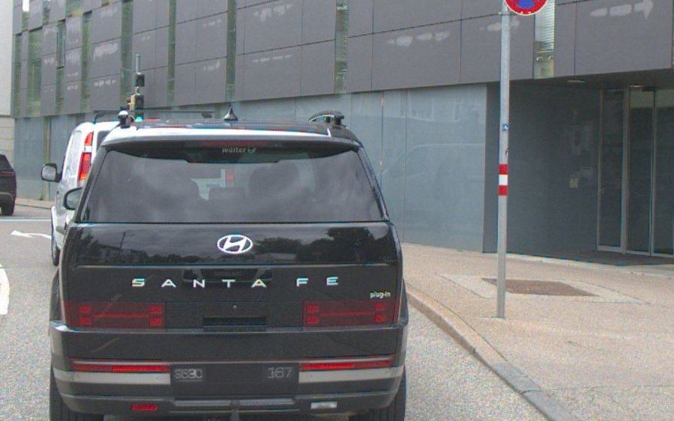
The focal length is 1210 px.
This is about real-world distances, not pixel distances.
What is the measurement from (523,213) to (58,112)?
83.8 ft

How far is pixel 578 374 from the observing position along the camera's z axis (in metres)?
8.60

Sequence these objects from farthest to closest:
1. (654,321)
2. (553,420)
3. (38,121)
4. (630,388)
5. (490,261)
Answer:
(38,121)
(490,261)
(654,321)
(630,388)
(553,420)

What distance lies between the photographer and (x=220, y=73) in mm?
30023

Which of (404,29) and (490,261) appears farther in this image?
(404,29)

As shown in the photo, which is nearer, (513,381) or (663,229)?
(513,381)

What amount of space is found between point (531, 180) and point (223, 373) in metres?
16.0

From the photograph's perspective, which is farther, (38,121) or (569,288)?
(38,121)

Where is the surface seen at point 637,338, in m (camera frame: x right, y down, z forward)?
(2.50, 1.01, 10.26)

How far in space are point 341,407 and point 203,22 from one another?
26186 mm

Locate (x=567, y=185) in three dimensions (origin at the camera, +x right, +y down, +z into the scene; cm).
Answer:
(404, -43, 2148)

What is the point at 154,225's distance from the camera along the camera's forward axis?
18.6 ft

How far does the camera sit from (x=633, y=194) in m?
21.6

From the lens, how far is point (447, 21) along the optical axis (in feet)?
70.3

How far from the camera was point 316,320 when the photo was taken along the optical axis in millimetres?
5714

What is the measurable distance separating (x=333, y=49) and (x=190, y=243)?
19680 millimetres

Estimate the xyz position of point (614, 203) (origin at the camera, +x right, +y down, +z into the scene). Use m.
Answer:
(4.97, -0.12, 21.99)

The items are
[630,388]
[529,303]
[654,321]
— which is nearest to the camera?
[630,388]

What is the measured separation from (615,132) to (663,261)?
3231 millimetres

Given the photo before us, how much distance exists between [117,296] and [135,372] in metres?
0.36

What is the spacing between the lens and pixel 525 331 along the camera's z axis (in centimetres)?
1043

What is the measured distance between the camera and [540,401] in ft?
25.4

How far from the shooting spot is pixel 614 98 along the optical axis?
2196 cm
